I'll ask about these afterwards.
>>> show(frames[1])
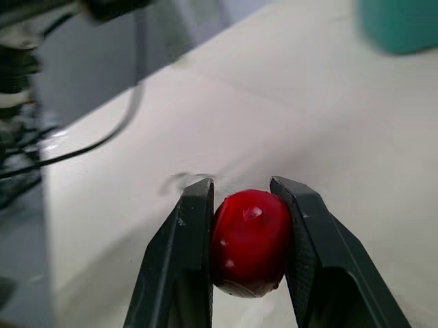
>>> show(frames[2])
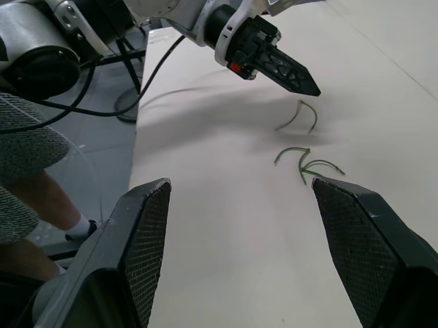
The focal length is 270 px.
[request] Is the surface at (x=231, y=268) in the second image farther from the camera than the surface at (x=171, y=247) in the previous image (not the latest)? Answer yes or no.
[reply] yes
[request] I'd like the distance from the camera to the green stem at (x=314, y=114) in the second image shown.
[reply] 13.5 inches
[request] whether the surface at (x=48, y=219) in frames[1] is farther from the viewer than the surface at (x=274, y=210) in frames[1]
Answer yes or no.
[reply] yes
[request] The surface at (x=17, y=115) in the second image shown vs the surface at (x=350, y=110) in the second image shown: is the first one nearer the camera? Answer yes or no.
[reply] no
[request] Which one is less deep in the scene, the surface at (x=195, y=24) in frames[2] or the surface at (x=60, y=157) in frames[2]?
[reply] the surface at (x=195, y=24) in frames[2]
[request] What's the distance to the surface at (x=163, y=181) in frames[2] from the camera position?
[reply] 3.8 inches
